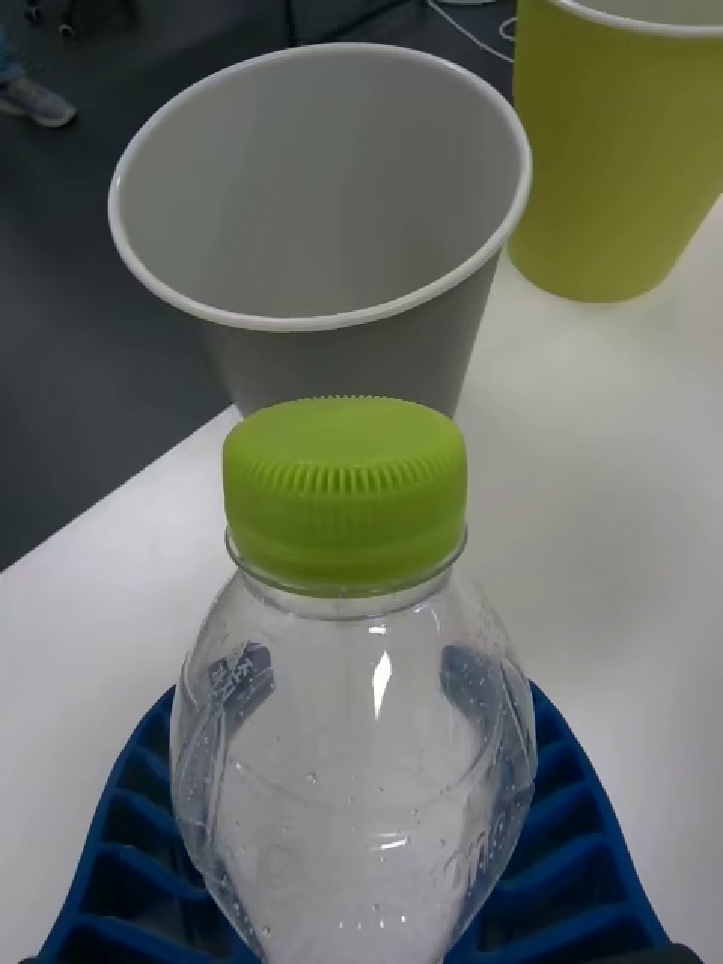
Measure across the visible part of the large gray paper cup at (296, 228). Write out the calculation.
Real size ~ 18.8 cm
Opposite edges: (112, 228), (512, 228)
Apparent size = 512 - 112 = 400 px
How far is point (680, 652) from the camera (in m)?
0.392
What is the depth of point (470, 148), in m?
0.328
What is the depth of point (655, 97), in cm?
34.9
